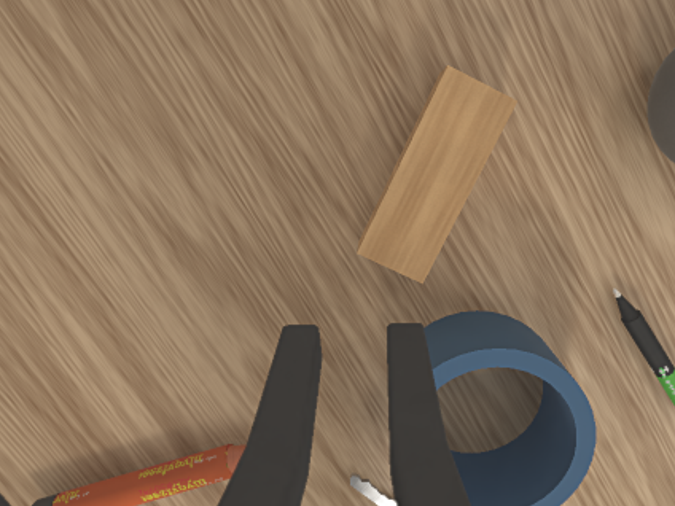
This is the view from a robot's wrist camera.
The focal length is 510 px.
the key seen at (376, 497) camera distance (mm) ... 290
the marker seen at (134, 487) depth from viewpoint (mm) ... 284
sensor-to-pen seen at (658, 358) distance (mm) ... 251
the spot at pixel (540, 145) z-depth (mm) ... 241
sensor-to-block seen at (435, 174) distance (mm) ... 223
